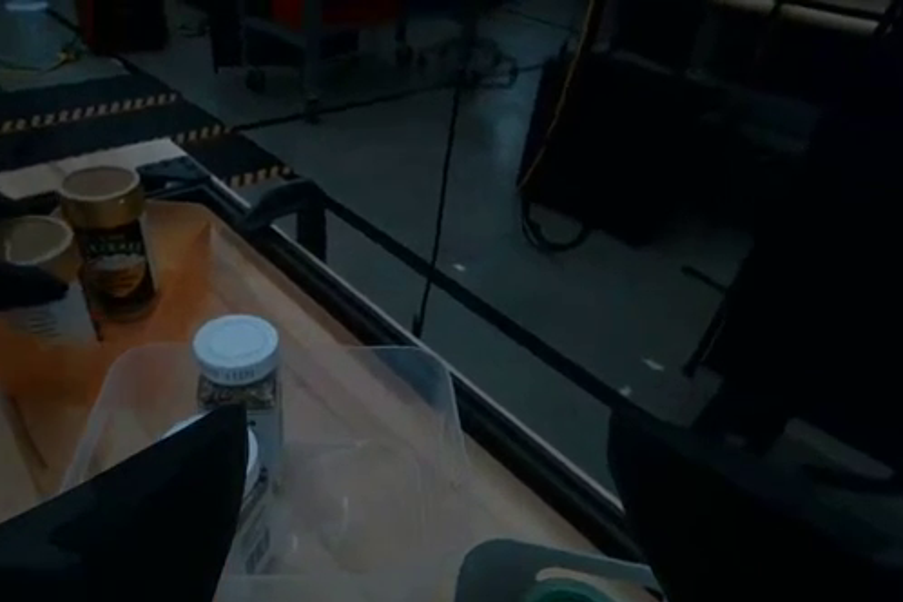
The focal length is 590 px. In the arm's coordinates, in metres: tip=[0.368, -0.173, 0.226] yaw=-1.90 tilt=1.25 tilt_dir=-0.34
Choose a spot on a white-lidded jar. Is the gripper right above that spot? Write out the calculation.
White-lidded jar: at (238, 338)
Spot straight below the gripper: below the image
Gap right in the image ≈ -0.082 m
Gap up in the image ≈ 0.170 m
Image right, in the arm's axes = (cos(yaw), sin(yaw)) = (cos(-1.90), sin(-1.90)) = (-0.323, -0.946)
Image up, in the arm's axes = (-sin(yaw), cos(yaw)) = (0.946, -0.323)
Move = gap right * image right + gap up * image up = -0.082 * (-0.323, -0.946) + 0.170 * (0.946, -0.323) = (0.187, 0.023) m
Target = tip + move = (0.368, -0.173) + (0.187, 0.023) = (0.555, -0.150) m
Length of the move = sqrt(0.187^2 + 0.023^2) = 0.188 m
Lined up (within 0.02 m)? 0.188 >= 0.02, so no
